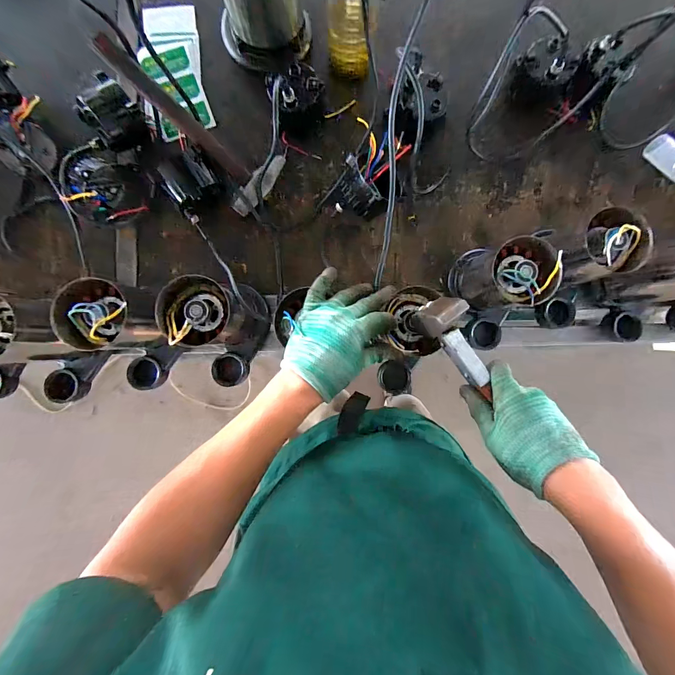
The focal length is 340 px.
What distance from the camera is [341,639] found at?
19.2 cm

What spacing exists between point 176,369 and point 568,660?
52.93 inches

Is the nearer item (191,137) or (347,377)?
(347,377)

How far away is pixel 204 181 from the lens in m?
0.533

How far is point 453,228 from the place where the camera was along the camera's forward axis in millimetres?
592

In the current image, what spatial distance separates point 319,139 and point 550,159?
422mm

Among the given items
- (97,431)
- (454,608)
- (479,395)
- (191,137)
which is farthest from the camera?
(97,431)

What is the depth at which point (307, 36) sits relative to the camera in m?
0.563

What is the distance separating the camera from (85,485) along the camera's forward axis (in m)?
1.370

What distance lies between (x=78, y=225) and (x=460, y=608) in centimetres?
67.7

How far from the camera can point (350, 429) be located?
1.507 feet

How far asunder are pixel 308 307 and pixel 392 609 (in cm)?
29.2

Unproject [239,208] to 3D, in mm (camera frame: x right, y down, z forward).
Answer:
(-165, -223, 567)

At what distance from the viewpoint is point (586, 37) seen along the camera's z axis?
544mm

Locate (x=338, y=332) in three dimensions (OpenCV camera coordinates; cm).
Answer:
(0.3, -0.7, 36.9)

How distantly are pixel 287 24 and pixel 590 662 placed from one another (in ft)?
2.562

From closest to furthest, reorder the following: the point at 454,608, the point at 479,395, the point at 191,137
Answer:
the point at 454,608, the point at 479,395, the point at 191,137

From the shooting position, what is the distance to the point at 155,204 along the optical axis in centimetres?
59.3

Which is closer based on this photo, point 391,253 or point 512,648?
point 512,648

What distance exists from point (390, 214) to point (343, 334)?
186 mm

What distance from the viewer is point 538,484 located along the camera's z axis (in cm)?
31.3

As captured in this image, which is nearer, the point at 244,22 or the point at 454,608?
the point at 454,608

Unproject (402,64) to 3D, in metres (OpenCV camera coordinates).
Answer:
(0.076, -0.315, 0.366)
